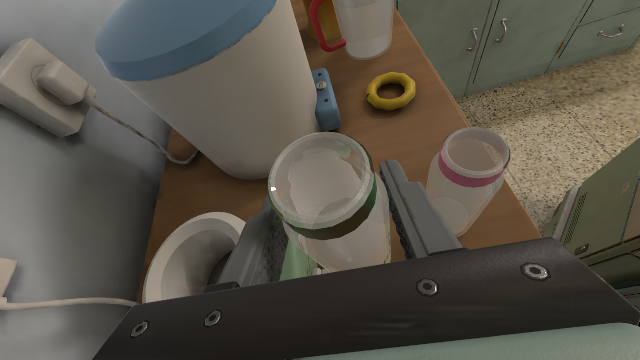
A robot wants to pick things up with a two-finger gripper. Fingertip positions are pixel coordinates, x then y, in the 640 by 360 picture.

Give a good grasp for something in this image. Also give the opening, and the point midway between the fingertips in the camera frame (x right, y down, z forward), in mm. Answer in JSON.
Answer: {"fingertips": [[361, 97], [421, 91]], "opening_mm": 90, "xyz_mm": [109, -133, 402]}

